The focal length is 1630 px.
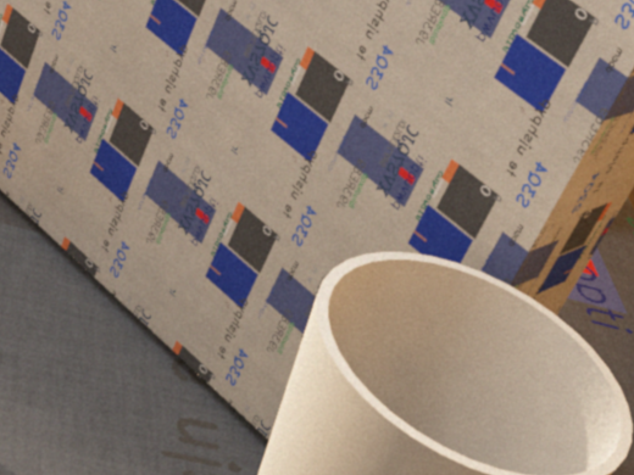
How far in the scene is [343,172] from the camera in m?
0.47

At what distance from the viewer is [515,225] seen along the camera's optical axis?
1.432ft

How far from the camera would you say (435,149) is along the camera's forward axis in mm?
447

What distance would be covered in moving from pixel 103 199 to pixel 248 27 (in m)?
0.09

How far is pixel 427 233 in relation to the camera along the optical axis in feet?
1.49

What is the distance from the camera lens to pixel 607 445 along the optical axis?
39.9cm

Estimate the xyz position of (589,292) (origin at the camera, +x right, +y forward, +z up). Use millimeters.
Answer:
(113, 674, -23)

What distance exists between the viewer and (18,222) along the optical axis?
1.825 ft

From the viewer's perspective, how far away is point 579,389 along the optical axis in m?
0.42

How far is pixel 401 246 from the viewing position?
1.513 ft

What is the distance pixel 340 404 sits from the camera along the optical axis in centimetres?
37.3

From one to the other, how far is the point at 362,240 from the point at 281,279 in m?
0.04

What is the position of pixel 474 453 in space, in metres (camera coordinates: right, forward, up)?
(0.043, 0.444, -0.059)

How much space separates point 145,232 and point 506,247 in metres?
0.14

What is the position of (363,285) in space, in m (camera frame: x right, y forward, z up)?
(0.012, 0.419, -0.012)

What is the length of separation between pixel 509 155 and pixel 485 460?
8.4cm
